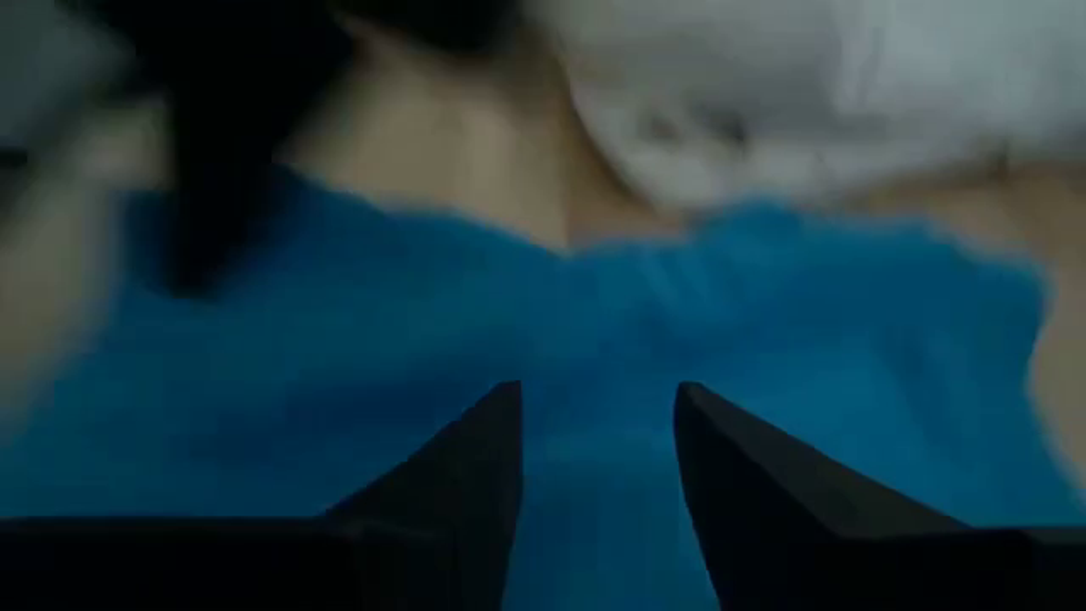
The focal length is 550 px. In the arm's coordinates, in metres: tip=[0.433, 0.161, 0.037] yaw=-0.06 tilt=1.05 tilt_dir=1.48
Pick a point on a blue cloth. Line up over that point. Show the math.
Blue cloth: pixel (594, 340)
Where the gripper would land: (573, 494)
Gap right in the picture ≈ 0.009 m
Gap up in the picture ≈ 0.052 m
Picture right, in the arm's axes = (cos(yaw), sin(yaw)) = (cos(-0.06), sin(-0.06)) = (0.998, -0.060)
Picture up, in the arm's axes = (-sin(yaw), cos(yaw)) = (0.060, 0.998)
Move = gap right × picture right + gap up × picture up = 0.009 × (0.998, -0.060) + 0.052 × (0.060, 0.998) = (0.012, 0.051) m
Target = tip + move = (0.433, 0.161) + (0.012, 0.051) = (0.445, 0.212) m
Distance to move = √(0.012² + 0.051²) = 0.052 m
Already lined up (within 0.02 m)? 0.052 ≥ 0.02, so no
